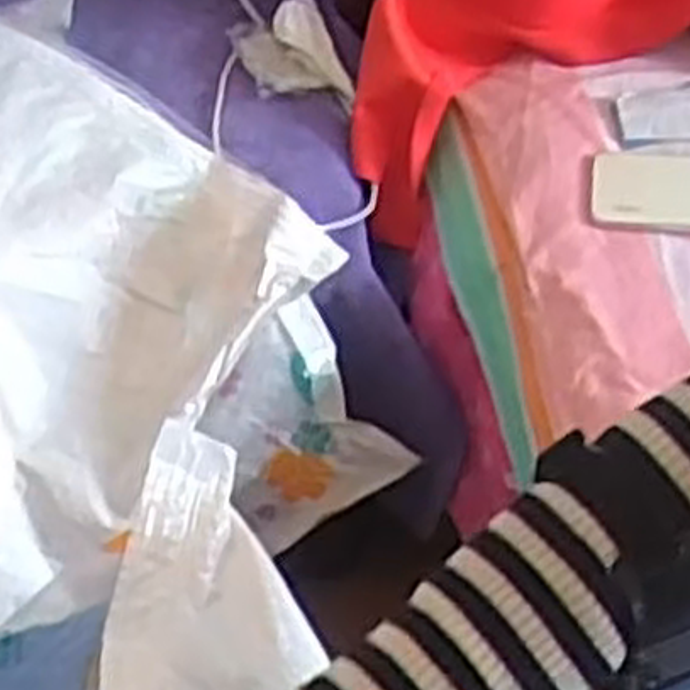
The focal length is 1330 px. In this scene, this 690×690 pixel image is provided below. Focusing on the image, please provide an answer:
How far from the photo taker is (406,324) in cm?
105.2

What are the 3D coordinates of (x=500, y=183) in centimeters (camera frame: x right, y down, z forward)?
(12.3, -12.7, 105.4)

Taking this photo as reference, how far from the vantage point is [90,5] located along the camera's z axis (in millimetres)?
1219

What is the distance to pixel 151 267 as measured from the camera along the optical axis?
101.6 cm

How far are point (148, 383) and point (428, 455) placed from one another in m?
0.240

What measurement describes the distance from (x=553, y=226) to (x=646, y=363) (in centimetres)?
13.7

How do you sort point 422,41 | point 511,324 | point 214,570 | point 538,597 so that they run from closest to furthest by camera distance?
point 538,597, point 214,570, point 511,324, point 422,41

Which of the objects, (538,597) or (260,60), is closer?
(538,597)

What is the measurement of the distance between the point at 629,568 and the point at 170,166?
691 mm

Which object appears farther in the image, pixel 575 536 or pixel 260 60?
pixel 260 60

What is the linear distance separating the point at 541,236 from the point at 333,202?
0.177 metres

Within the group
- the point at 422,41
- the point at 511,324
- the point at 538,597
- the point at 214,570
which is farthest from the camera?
the point at 422,41

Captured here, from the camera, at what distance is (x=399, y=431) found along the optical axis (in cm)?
107.2

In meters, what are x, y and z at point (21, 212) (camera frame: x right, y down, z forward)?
(-0.240, -0.097, 1.008)

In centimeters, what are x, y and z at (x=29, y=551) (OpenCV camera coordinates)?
(-22.4, 14.7, 95.0)

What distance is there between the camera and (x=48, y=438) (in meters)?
0.969

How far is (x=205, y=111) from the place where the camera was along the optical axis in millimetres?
1127

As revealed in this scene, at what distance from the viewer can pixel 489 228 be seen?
1025 millimetres

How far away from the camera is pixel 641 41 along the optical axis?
43.56 inches

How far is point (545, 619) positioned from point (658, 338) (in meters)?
0.542

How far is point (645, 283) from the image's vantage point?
96.2 centimetres

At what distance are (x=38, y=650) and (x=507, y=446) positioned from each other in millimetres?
512

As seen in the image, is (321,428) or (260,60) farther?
(260,60)
